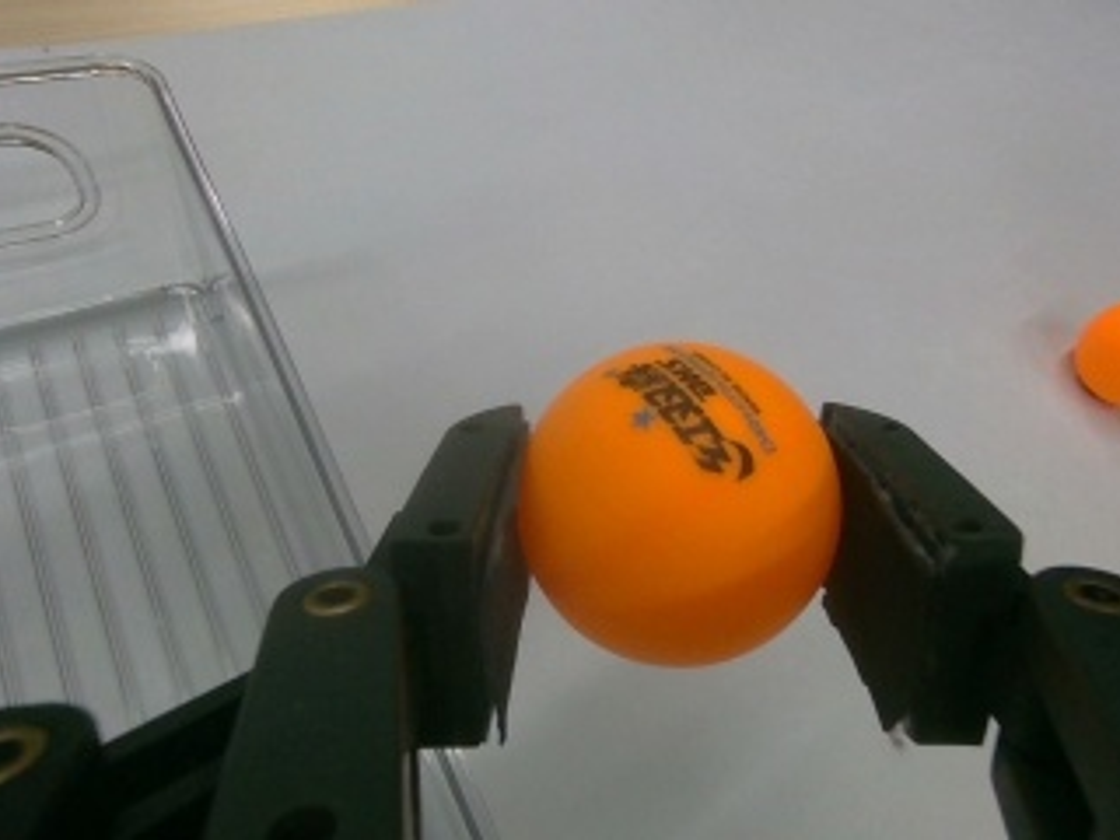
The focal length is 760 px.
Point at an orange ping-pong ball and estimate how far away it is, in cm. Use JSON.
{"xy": [677, 509], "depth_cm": 6.9}
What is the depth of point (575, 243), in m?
0.272
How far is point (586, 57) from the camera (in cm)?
32.9
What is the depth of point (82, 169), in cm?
23.7
